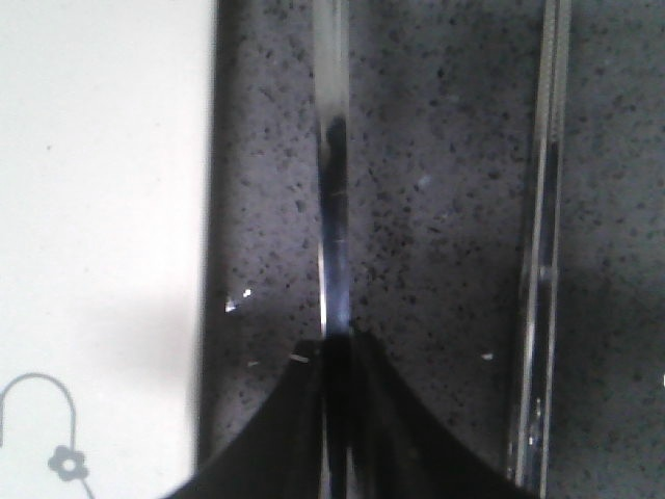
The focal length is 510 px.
1. Estimate how far from the lens the point at (x=15, y=430) is.
About 154 mm
2. Taking 110 mm as the threshold, is the point at (x=448, y=260) beyond it from the camera? Reply YES or NO.
YES
3. distance camera the point at (x=525, y=392)
About 150 mm
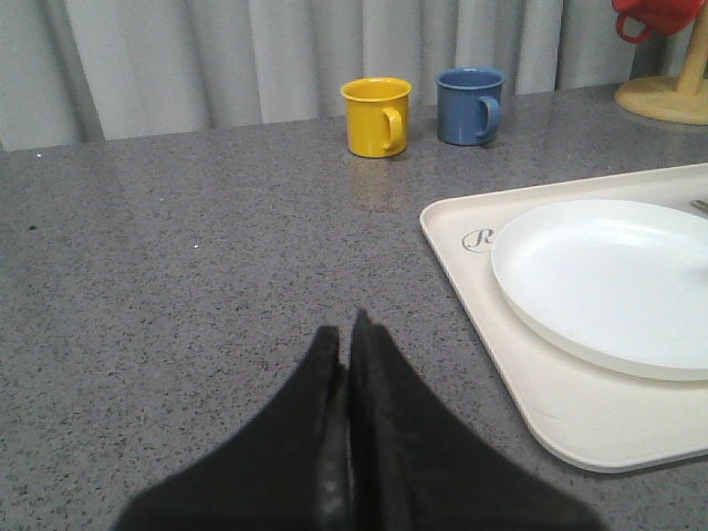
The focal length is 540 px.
4. Estimate how far from the lens the point at (x=668, y=257) is.
About 401 mm
5. Taking 200 mm as the threshold, is the point at (x=472, y=387) beyond it from the camera? Reply YES or NO.
YES
6. distance camera the point at (x=131, y=440)
About 295 mm
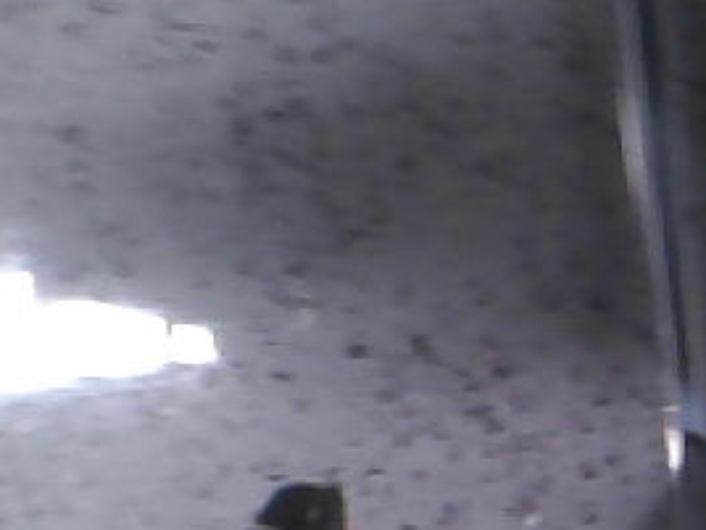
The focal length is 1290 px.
7. Estimate how far from the lens the point at (x=351, y=141) is.
About 176 mm
8. Taking 100 mm as the threshold, is the point at (x=435, y=441) beyond it from the camera? Reply YES or NO.
YES
9. distance camera the point at (x=673, y=56)
About 174 mm
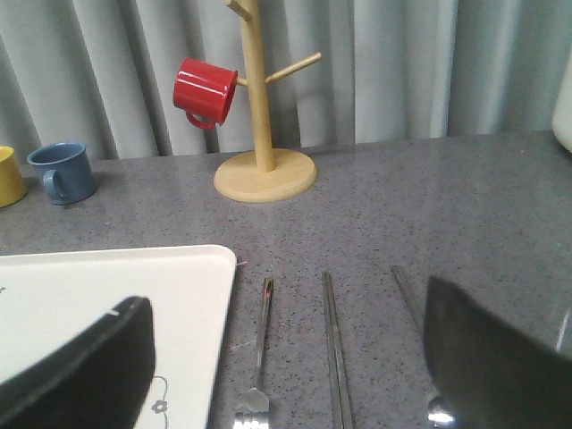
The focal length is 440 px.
10. Estimate how far from the lens the point at (x=231, y=325) is.
About 398 mm
11. Taking 200 mm as the threshold, is the point at (x=514, y=370) beyond it from the camera? Reply YES or NO.
NO
12. distance camera the point at (x=82, y=201)
About 618 mm
